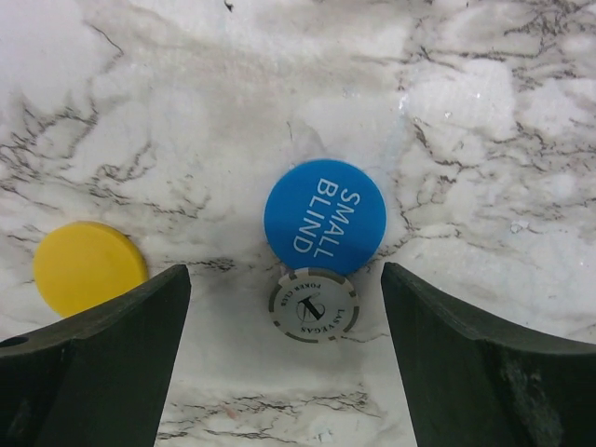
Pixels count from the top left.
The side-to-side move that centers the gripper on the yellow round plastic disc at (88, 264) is 9 centimeters left.
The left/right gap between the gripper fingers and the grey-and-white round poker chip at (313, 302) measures 1 centimeter right.
